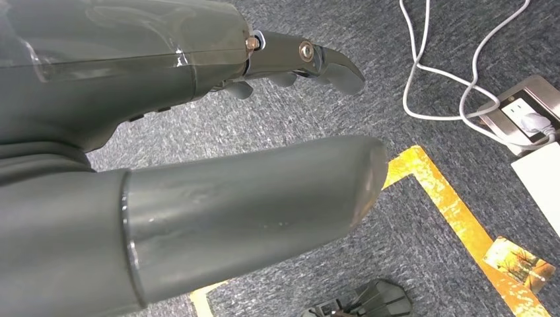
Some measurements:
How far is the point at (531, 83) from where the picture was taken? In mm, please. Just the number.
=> 497
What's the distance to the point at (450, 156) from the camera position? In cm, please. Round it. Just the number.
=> 53
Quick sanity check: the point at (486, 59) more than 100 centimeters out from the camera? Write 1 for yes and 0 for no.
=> 0
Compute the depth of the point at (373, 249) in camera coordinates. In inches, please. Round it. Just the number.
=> 22
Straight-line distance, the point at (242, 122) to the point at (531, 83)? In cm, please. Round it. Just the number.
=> 59
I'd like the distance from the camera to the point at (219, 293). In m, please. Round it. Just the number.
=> 0.66
